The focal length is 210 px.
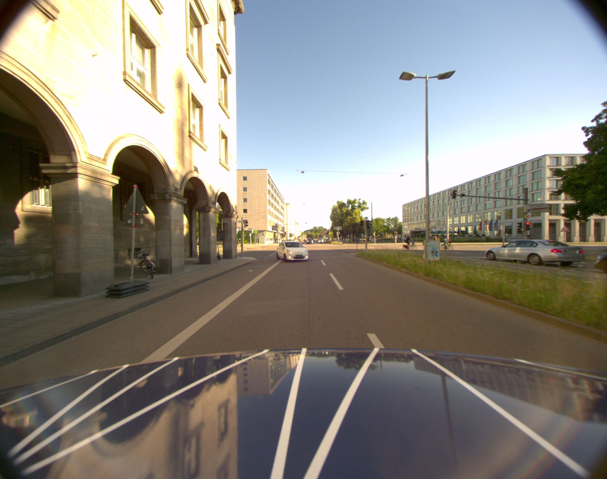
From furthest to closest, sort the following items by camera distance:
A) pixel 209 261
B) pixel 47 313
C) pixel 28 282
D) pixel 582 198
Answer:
pixel 582 198
pixel 209 261
pixel 28 282
pixel 47 313

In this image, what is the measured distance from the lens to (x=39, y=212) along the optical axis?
24.0 ft

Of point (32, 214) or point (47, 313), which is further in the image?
point (32, 214)

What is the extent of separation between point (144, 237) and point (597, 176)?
1279 inches

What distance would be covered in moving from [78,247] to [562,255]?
770 inches

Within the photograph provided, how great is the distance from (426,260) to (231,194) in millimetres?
13491

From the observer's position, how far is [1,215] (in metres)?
6.41

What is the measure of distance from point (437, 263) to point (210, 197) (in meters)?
12.3

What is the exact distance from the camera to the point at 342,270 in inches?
427

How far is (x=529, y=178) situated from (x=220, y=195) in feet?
272

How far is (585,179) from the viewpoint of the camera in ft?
58.0

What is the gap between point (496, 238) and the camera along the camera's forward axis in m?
60.4

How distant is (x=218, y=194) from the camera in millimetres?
13687

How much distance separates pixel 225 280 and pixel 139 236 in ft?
21.6

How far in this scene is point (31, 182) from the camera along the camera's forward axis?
708 centimetres

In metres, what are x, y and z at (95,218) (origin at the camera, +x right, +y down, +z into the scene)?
(-5.66, -0.63, 5.76)

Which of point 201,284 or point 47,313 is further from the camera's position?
point 201,284

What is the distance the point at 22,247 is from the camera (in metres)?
6.88

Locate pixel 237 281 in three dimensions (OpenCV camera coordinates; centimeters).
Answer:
(-277, 165, 885)

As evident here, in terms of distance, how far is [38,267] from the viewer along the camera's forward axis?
729 centimetres

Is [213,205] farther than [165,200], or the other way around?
[213,205]

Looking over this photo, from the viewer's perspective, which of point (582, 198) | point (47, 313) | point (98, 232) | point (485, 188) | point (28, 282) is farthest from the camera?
point (485, 188)

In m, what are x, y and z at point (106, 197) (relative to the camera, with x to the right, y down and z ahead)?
(-5.67, -1.26, 6.10)
